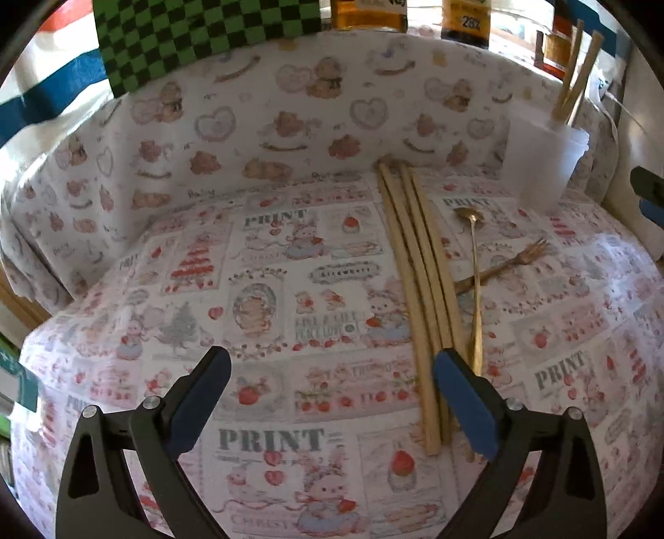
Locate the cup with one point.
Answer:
[540, 162]

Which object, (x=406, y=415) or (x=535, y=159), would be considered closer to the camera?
(x=406, y=415)

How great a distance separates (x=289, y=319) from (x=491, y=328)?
0.122 metres

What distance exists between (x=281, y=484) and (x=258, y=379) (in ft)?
0.187

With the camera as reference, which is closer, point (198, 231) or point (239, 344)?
point (239, 344)

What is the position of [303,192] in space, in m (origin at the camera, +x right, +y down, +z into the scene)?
(-0.025, -0.079, 0.227)

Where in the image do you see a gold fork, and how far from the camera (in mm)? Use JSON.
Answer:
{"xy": [511, 261], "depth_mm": 158}

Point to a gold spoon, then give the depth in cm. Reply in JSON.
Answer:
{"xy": [475, 282], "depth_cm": 14.4}

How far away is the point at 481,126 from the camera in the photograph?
0.207m

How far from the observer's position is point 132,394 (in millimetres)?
114

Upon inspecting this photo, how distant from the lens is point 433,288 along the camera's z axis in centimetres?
14.5

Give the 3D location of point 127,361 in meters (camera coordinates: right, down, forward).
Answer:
(-0.142, 0.059, 0.128)

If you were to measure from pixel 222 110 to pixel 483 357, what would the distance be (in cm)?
25.6

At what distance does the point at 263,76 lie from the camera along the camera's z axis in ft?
0.491

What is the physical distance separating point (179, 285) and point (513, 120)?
1.101 feet

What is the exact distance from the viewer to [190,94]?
0.144 m

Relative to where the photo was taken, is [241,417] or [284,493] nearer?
[284,493]

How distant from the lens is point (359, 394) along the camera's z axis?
11.5 centimetres

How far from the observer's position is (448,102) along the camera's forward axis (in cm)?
18.7

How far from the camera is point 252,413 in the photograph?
0.111 metres
